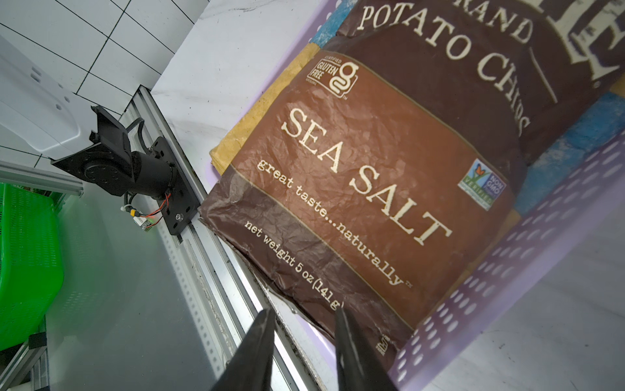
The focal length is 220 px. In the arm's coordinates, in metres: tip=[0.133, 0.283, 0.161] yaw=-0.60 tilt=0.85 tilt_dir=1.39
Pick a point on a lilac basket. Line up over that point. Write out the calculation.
Lilac basket: at (554, 227)
Spot straight below the gripper: (339, 303)
Offset right in the image ≈ 0.119 m
Offset up in the image ≈ 0.042 m
Image right, in the arm's axes = (cos(yaw), sin(yaw)) = (cos(-0.60), sin(-0.60)) = (0.825, -0.565)
Image up, in the arm's axes = (-sin(yaw), cos(yaw)) = (0.565, 0.825)
Move = offset right × image right + offset up × image up = 0.119 × (0.825, -0.565) + 0.042 × (0.565, 0.825) = (0.122, -0.033) m
Goal = tip + move = (0.133, 0.283) + (0.122, -0.033) = (0.255, 0.250) m
Distance to move = √(0.122² + (-0.033)²) = 0.126 m
Lined up before moving (within 0.02 m)? 0.126 ≥ 0.02, so no
